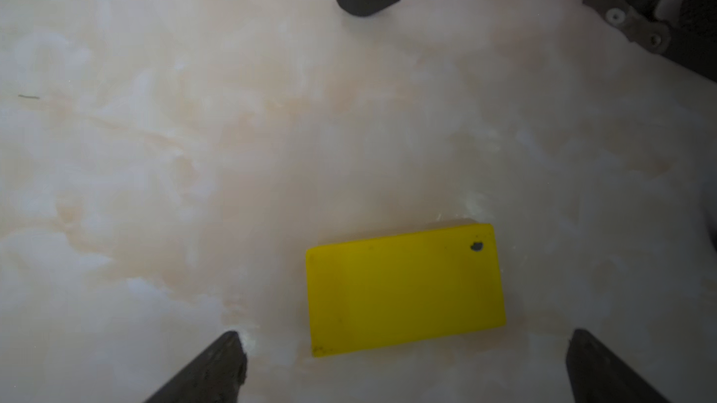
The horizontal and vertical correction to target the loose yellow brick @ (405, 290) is 0.1cm to the left and 0.9cm up.
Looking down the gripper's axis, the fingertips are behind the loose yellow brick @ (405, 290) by 1.3cm.
